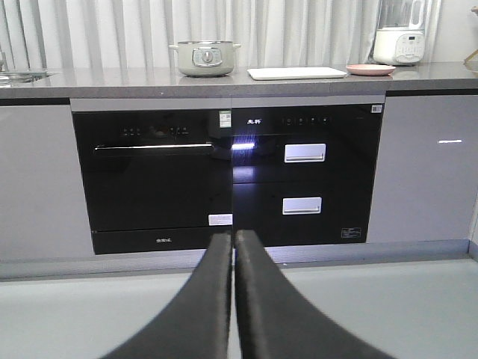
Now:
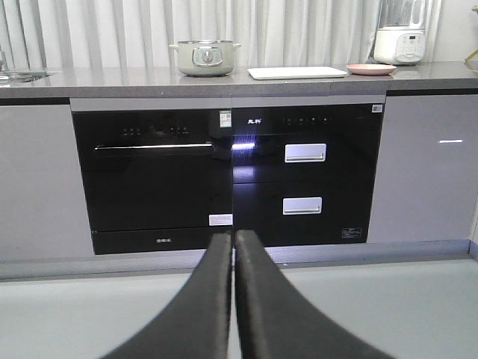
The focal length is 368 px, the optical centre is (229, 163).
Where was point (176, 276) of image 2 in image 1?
[176, 276]
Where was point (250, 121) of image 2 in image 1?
[250, 121]
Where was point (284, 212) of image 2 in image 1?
[284, 212]
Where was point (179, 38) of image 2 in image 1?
[179, 38]
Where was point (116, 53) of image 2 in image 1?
[116, 53]
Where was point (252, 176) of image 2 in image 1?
[251, 176]
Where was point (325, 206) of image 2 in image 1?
[324, 206]
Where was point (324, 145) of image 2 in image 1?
[324, 145]
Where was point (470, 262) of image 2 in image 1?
[470, 262]
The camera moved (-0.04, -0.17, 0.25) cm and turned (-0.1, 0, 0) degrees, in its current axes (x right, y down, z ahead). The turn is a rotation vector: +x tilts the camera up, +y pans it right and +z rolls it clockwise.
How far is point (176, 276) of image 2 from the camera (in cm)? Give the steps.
In image 1: (176, 276)
Lens distortion: small
Without the rotation = (176, 276) rotated by (0.1, 0, 0) degrees = (176, 275)
Shift in y = 275 − 276 = -1 px, too small to triangulate
Depth ≈ 159.9 cm
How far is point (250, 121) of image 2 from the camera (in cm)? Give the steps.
In image 1: (250, 121)
Lens distortion: small
Without the rotation = (250, 121) rotated by (0.1, 0, 0) degrees = (250, 120)
Shift in y = 120 − 121 = -1 px, too small to triangulate
Depth ≈ 140.2 cm
